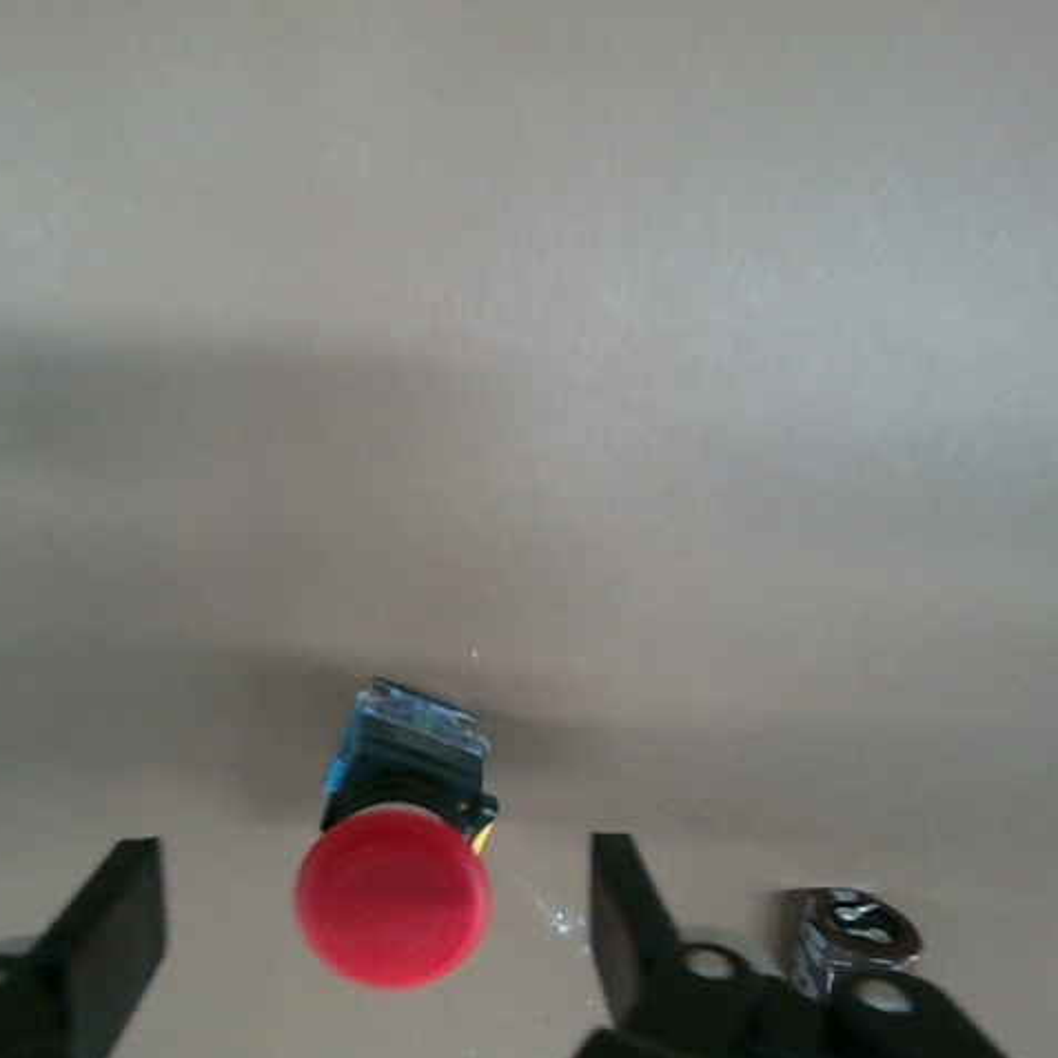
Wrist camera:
The red button has a width of 0.038 m.
The distance between the lens and the red button is 0.167 m.
